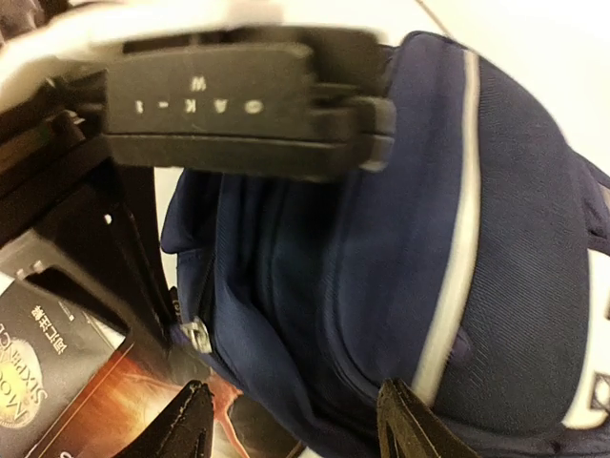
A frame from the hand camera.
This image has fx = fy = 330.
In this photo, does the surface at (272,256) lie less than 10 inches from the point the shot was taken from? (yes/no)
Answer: yes
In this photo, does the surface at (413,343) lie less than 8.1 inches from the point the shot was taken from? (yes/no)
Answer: yes
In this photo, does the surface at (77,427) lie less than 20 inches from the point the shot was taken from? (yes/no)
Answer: yes
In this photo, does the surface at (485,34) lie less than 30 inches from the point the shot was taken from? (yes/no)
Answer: yes
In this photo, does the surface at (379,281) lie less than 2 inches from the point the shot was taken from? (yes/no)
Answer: no
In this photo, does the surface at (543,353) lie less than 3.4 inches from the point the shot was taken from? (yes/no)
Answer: no
